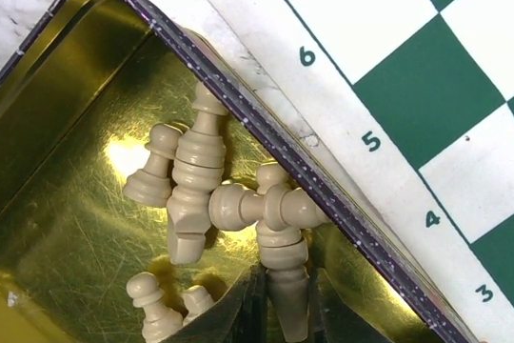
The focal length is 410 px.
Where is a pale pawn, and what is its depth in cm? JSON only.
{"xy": [148, 187], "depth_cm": 14.1}
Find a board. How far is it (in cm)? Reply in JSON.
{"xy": [501, 109], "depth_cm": 14.1}
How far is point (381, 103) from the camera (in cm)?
14.4
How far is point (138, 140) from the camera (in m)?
0.15
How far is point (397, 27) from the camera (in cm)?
13.8
